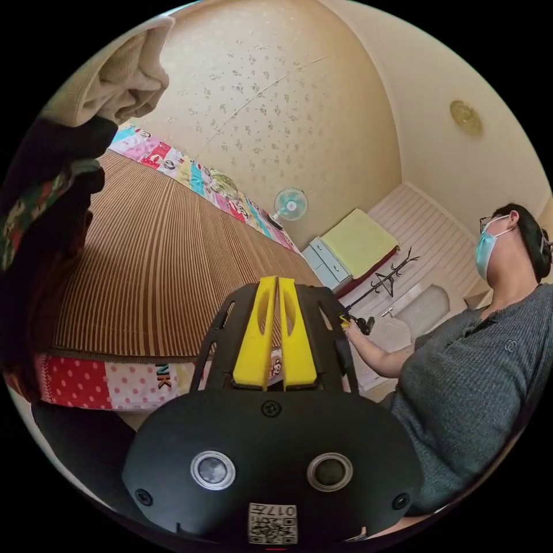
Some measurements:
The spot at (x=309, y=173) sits 211.8 centimetres from the camera.
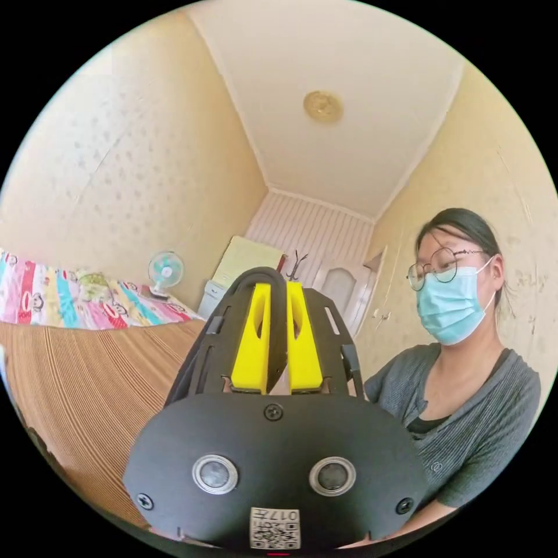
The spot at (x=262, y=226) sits 381.1 centimetres from the camera.
